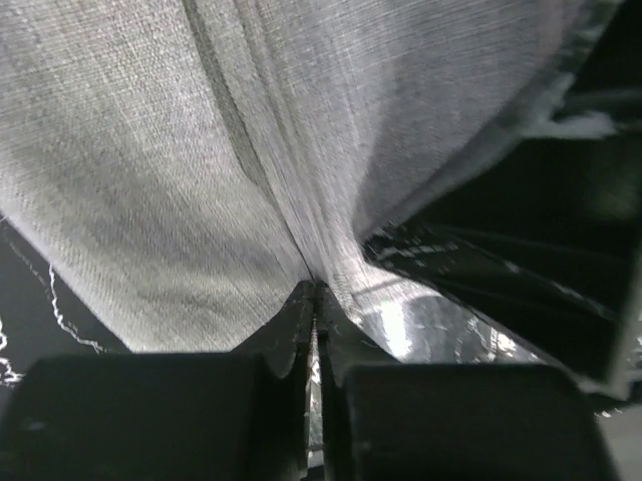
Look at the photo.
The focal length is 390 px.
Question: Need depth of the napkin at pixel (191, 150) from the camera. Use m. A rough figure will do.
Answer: 0.11 m.

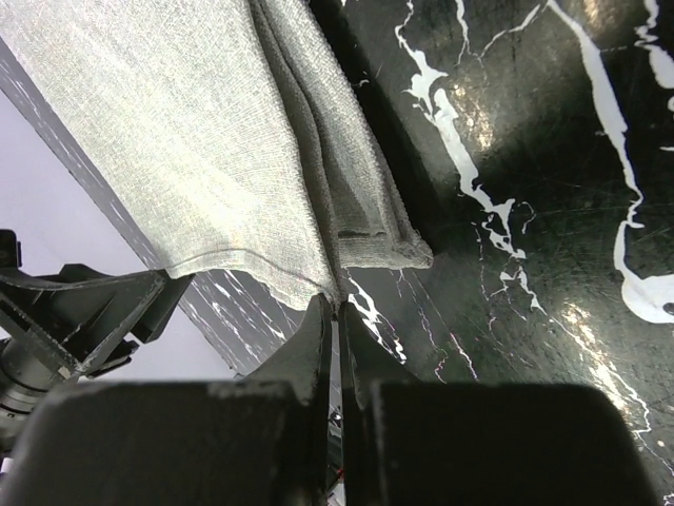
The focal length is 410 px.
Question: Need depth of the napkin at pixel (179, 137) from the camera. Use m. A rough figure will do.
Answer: 0.21 m.

